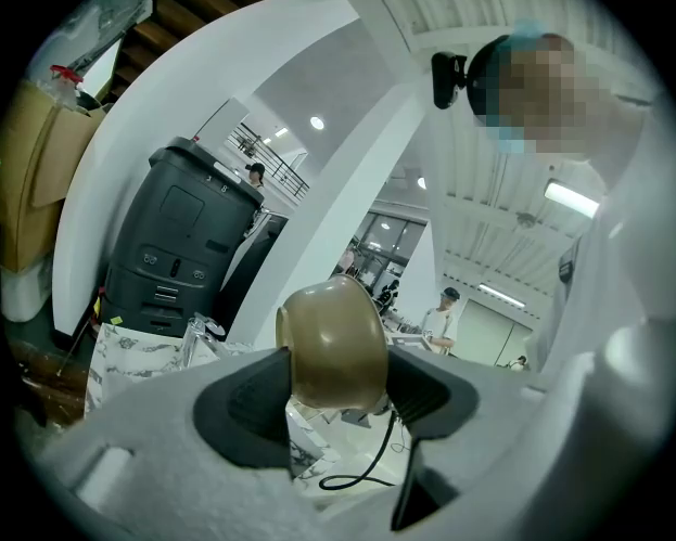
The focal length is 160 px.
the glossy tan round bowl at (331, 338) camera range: 0.08 meters
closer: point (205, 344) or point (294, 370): point (294, 370)
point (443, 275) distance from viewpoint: 4.41 meters
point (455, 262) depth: 3.38 meters
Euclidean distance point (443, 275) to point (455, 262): 1.16 meters
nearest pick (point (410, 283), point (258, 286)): point (258, 286)
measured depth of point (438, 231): 2.53 meters
